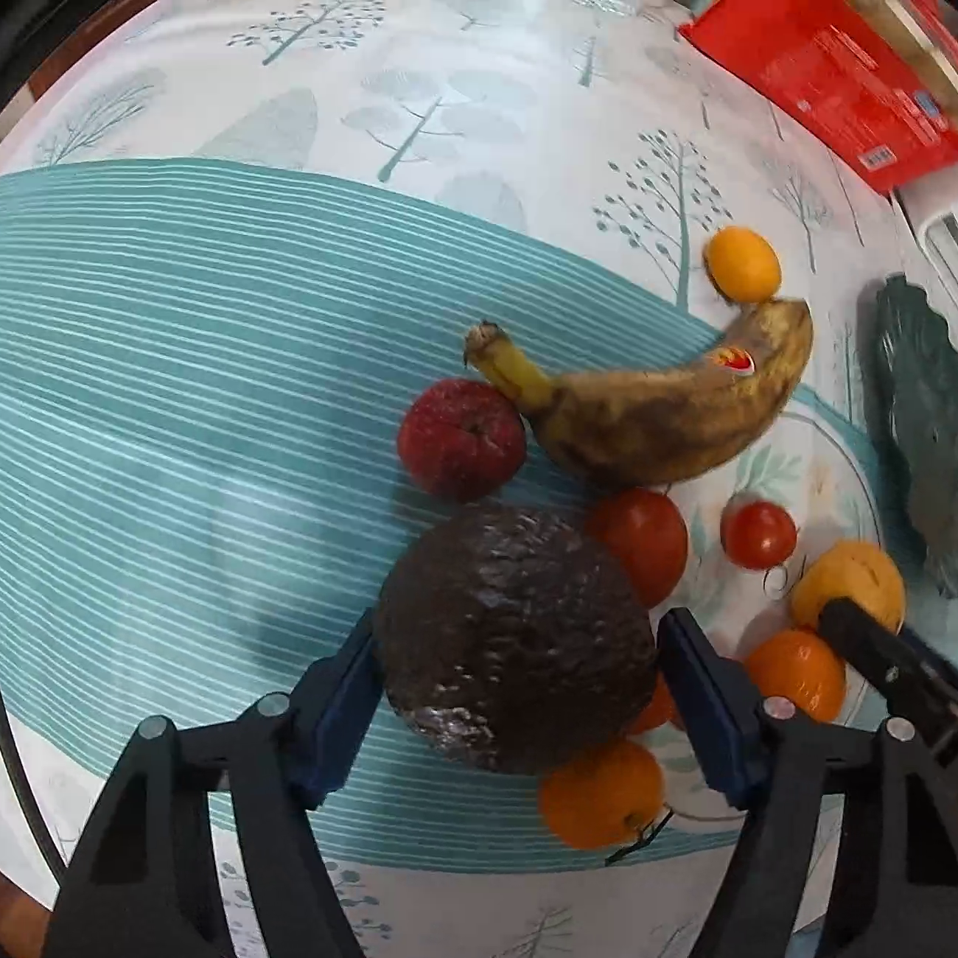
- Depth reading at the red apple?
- 10.6 centimetres
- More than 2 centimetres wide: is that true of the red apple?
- yes
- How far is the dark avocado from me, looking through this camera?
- 7.9 centimetres
